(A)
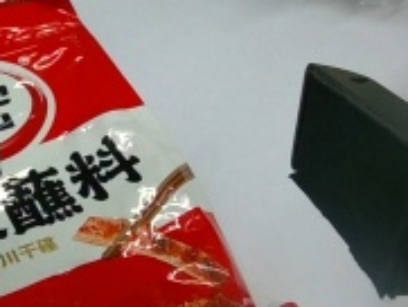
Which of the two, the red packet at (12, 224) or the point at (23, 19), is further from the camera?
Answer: The point at (23, 19)
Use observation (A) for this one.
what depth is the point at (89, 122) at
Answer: 201 millimetres
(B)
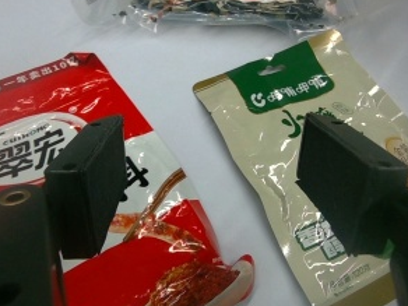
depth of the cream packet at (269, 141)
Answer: 207 millimetres
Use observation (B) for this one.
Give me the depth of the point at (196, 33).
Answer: 269 millimetres
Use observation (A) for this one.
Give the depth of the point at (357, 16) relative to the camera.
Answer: 296 millimetres
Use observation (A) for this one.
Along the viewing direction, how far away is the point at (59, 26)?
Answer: 237 millimetres
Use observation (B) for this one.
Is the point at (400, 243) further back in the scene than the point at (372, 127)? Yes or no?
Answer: No
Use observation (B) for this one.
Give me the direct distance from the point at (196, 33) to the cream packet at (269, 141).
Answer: 128 millimetres
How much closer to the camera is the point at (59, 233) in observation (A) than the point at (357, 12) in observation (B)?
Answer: 106 millimetres
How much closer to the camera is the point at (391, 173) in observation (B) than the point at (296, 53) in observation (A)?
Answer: 191 millimetres
